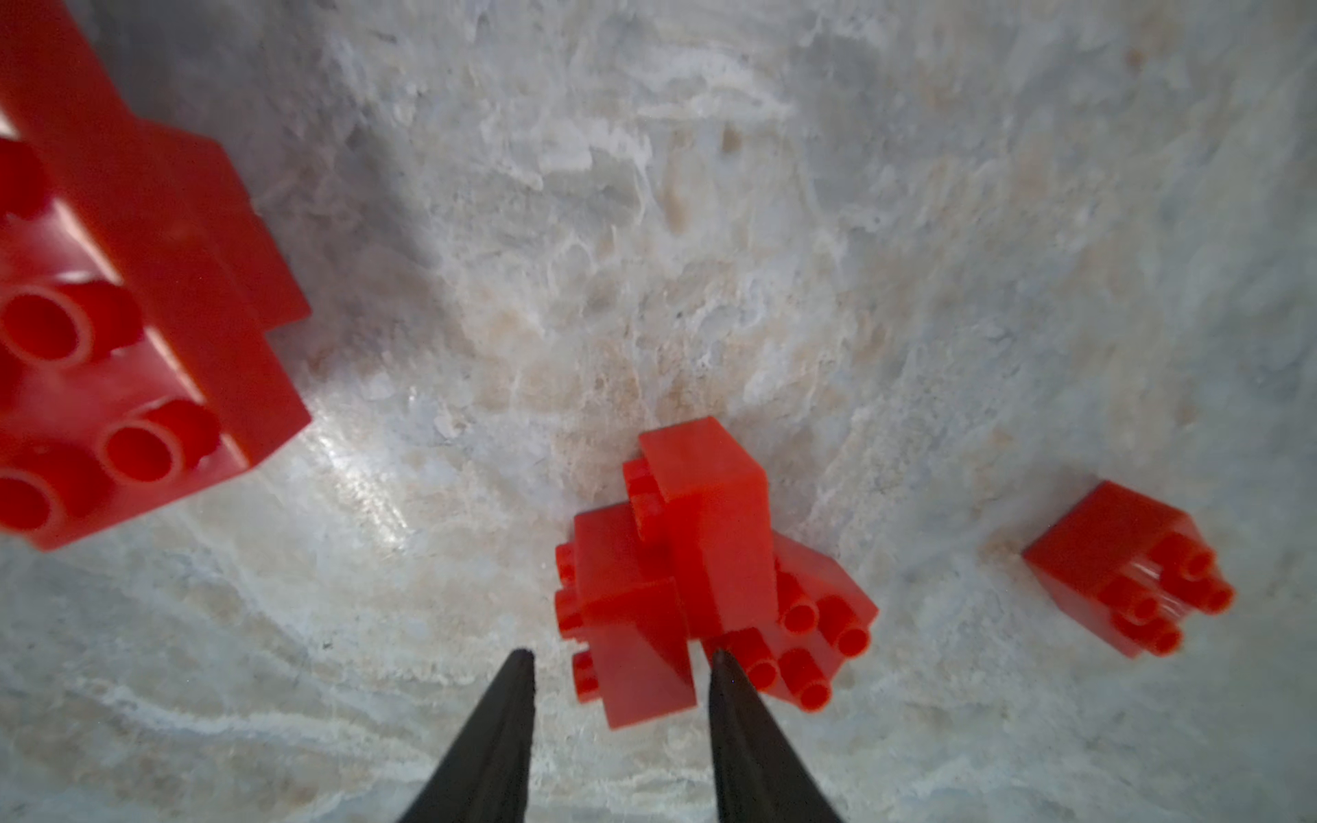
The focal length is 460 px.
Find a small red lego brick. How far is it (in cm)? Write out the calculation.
Location: (697, 487)
Opposite edges: (649, 543), (768, 509)
Size in pixels = √((768 - 649)² + (543 - 509)²) = 124 px
True size ≈ 2.3 cm
Distance = focal length × true size / size in pixels = 460 × 2.3 / 124 = 8.5 cm
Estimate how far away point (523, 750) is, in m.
0.084
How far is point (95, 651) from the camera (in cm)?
10.9
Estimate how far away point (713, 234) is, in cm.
10.1
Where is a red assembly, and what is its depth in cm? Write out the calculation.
Location: (679, 567)
Opposite edges: (579, 697), (777, 534)
Size in pixels = √((777 - 579)² + (697 - 534)²) = 256 px
True size ≈ 5.2 cm
Distance = focal length × true size / size in pixels = 460 × 5.2 / 256 = 9.3 cm
